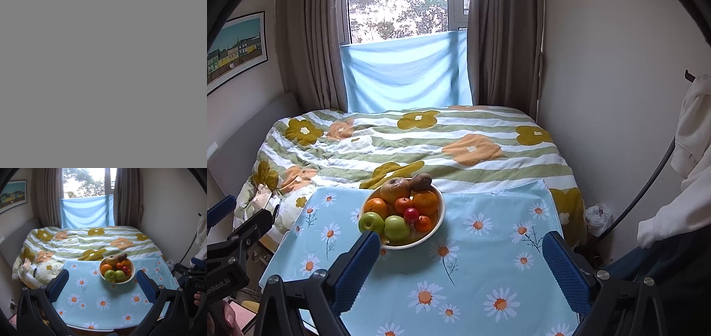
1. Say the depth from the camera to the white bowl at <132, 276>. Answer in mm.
The camera is 355mm from the white bowl at <132, 276>.
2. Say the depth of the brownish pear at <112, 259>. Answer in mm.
The camera is 412mm from the brownish pear at <112, 259>.
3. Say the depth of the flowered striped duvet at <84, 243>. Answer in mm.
The camera is 1008mm from the flowered striped duvet at <84, 243>.
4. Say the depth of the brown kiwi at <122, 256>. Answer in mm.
The camera is 428mm from the brown kiwi at <122, 256>.
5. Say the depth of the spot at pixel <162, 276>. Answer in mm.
The camera is 356mm from the spot at pixel <162, 276>.
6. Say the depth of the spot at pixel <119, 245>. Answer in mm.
The camera is 925mm from the spot at pixel <119, 245>.
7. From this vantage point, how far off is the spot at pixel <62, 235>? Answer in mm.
About 1173mm.
